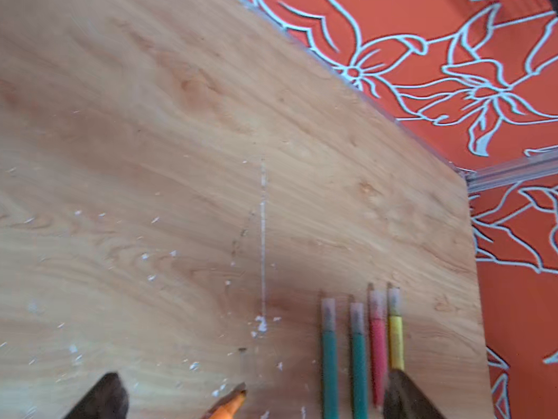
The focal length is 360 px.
If the gripper's fingertips can go 100cm, is the pink pen near <379, 308> too far away to reach in a straight line?
[A] Yes
[B] No
B
If the teal pen near <329, 356> stays put, does the gripper need to shift left to align with it?
[A] No
[B] Yes
A
Would the fingertips move past the teal pen near <329, 356> with the gripper advancing 53cm?
[A] Yes
[B] No
A
